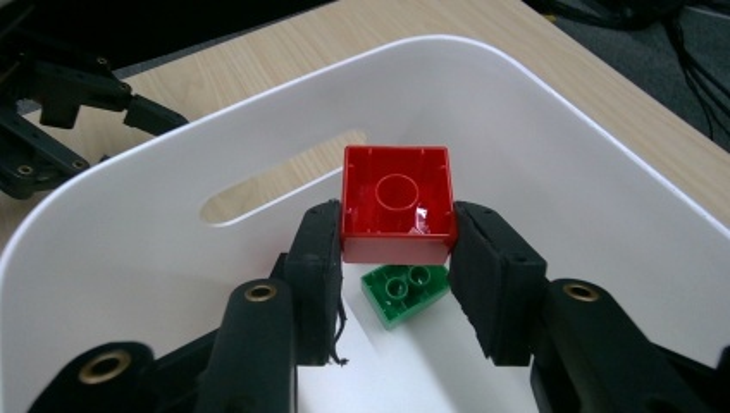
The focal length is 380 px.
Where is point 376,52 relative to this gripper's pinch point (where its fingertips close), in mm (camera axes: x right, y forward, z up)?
(-4, 30, 65)

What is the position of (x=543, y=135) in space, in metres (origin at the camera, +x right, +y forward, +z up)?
(0.069, 0.143, 0.027)

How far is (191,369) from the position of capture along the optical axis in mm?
64

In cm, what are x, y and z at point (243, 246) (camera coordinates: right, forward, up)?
(-6.2, 19.3, -2.1)

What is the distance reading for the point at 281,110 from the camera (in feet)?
0.457

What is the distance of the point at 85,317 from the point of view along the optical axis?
0.396ft

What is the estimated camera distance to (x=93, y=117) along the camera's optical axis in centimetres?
32.2

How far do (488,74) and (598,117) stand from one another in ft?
0.772

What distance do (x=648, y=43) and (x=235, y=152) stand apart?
5.531 ft

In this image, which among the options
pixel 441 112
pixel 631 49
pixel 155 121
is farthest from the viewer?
pixel 631 49

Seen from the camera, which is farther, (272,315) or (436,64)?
(436,64)

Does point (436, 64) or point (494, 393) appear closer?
point (436, 64)

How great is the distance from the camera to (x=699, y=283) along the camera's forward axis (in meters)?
0.118

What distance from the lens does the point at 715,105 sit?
3.844 feet

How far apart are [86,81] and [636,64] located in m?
1.574

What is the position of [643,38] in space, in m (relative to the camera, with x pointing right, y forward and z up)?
(1.006, 1.339, 0.604)

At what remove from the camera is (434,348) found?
22.5 centimetres

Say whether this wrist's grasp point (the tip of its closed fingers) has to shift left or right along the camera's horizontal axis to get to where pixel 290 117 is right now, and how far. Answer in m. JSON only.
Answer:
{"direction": "left", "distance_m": 0.037}

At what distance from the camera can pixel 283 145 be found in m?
0.153

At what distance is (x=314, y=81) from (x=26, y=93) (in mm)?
193

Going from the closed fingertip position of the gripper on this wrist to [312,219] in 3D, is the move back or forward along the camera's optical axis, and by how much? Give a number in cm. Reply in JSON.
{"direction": "back", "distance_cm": 2.0}

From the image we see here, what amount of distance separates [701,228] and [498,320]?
0.269ft

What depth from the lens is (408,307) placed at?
0.215 m

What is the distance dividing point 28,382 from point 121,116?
0.953 feet

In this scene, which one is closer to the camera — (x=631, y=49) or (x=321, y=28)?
(x=321, y=28)

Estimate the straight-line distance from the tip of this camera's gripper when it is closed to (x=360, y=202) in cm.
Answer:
1.5

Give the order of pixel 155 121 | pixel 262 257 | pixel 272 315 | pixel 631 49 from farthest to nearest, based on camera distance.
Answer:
pixel 631 49
pixel 155 121
pixel 262 257
pixel 272 315
